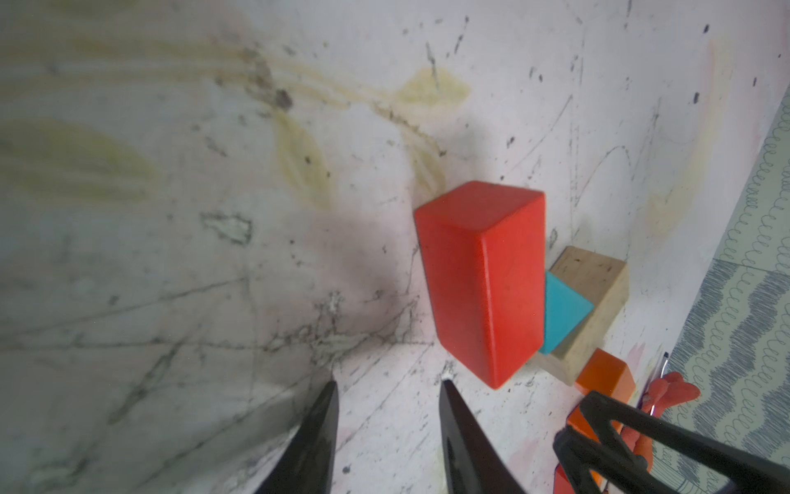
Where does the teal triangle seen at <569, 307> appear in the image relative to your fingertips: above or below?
The teal triangle seen at <569, 307> appears above the fingertips in the image.
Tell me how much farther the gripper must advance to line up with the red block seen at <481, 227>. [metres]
About 0.005 metres.
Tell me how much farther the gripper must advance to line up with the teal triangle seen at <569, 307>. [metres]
About 0.029 metres.
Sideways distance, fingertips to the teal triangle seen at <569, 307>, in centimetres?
That's 7.4 centimetres right.
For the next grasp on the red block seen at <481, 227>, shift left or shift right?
Right, I think.
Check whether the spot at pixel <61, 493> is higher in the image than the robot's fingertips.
No.
